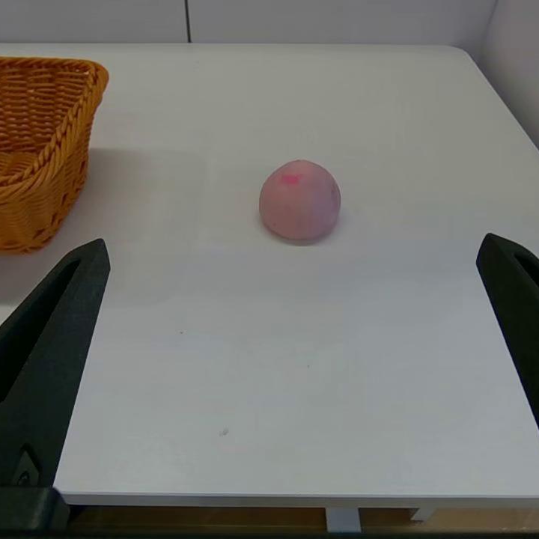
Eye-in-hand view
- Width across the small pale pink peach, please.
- 62 mm
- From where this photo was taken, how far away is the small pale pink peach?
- 357 mm
